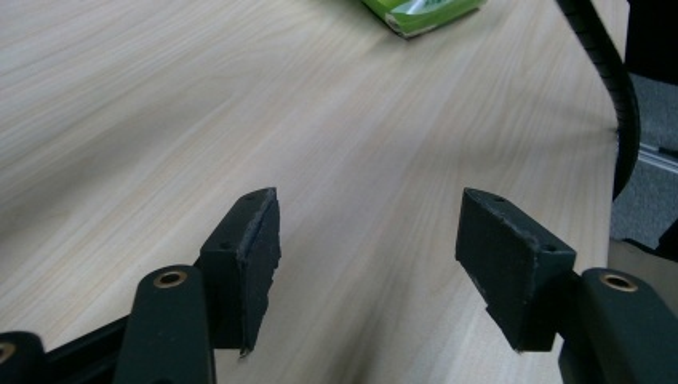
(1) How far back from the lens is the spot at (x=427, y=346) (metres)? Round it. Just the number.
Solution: 0.14
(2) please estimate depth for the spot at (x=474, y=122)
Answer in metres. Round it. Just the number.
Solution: 0.22
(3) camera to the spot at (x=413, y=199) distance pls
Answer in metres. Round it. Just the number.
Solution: 0.18
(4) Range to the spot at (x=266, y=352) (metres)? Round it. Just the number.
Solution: 0.14
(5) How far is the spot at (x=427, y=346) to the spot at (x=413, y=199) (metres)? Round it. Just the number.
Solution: 0.07
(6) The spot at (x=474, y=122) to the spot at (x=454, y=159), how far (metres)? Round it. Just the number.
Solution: 0.04
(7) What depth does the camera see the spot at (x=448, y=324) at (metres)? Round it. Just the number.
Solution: 0.14
